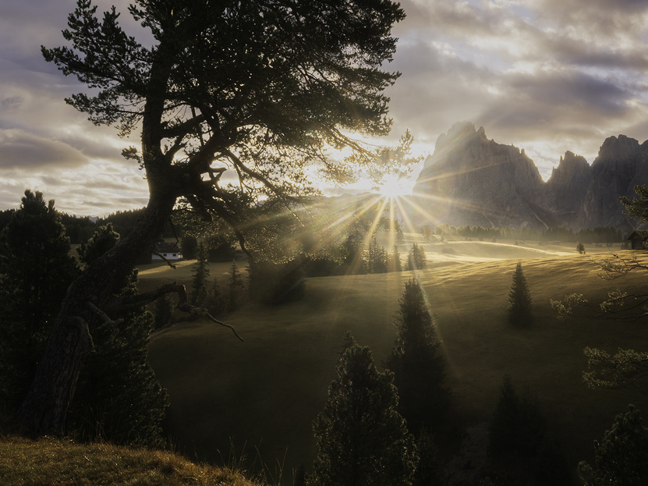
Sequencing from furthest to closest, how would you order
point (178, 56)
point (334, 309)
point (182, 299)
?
point (334, 309), point (182, 299), point (178, 56)

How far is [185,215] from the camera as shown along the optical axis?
14.8m

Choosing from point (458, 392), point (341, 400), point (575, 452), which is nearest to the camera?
point (341, 400)

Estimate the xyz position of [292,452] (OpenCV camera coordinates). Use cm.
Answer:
(-206, 1572, 3605)

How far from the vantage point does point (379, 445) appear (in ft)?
63.2

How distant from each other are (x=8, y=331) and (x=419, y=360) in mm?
26350

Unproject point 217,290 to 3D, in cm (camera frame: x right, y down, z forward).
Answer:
(-1457, 666, 6911)

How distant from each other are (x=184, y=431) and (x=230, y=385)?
5889 millimetres

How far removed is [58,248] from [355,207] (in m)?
15.5

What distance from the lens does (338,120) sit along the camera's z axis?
41.0 ft

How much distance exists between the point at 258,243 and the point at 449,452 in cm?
2624

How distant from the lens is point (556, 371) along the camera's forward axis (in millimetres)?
37328

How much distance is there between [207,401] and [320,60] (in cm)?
3795

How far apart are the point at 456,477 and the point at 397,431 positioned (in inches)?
595

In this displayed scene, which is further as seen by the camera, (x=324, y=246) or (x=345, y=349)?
(x=345, y=349)

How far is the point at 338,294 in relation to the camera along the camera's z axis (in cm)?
6910

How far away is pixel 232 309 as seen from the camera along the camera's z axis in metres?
67.9

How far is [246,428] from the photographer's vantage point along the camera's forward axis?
3973 cm

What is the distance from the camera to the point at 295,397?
42.2 metres

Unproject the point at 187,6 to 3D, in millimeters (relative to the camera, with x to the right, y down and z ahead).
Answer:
(-3134, -5632, 11333)

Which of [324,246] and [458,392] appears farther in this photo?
[458,392]

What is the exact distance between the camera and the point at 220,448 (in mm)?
38818

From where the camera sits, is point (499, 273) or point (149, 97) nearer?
point (149, 97)
